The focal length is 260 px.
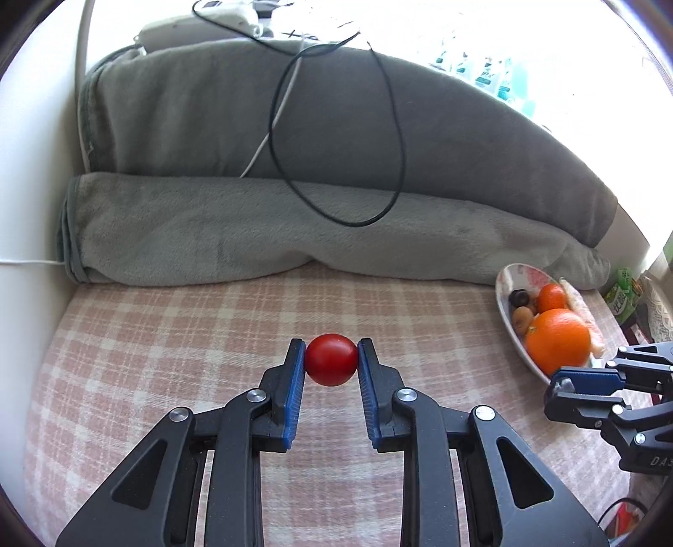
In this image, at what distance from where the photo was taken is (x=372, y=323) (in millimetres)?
206

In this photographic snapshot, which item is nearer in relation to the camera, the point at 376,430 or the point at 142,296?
the point at 376,430

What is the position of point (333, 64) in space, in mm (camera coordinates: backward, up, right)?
(-152, 171, 2)

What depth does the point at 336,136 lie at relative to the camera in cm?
19.7

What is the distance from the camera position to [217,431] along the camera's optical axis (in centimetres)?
6.5

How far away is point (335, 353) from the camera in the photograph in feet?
0.359

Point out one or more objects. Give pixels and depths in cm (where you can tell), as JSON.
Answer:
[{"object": "plate", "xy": [511, 274], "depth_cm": 24.2}, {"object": "pink plaid cloth", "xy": [189, 337], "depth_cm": 16.7}, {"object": "rolled grey blanket", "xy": [295, 227], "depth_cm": 20.0}, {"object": "black cable", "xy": [402, 163]}, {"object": "small red tomato", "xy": [330, 360], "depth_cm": 10.9}]

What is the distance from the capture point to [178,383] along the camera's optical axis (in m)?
0.141

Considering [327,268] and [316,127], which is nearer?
[316,127]

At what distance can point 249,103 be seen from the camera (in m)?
0.169

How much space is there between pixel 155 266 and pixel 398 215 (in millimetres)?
216

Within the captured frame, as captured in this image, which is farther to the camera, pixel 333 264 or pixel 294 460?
pixel 333 264

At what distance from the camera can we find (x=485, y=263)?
248 millimetres

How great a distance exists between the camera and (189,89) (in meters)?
0.148

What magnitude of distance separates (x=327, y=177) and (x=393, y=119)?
81 millimetres

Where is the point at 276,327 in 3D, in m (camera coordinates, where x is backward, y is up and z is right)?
(-0.188, -0.035, -0.041)

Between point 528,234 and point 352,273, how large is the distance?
0.774 ft

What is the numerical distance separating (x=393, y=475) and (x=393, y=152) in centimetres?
25.2
